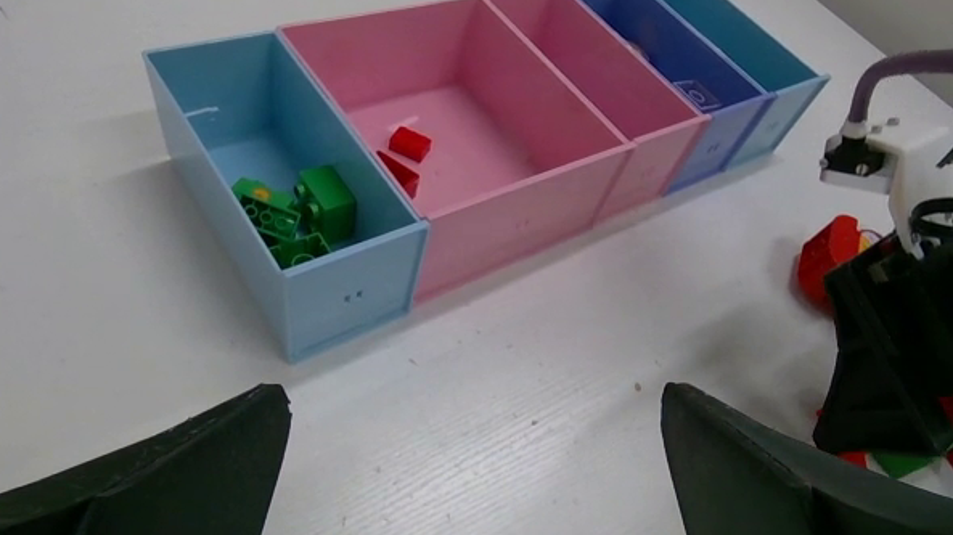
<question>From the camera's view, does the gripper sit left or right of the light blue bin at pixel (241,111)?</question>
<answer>right</answer>
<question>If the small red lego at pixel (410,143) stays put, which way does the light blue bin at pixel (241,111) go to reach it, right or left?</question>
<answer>right</answer>
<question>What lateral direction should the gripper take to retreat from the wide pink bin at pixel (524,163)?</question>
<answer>left</answer>
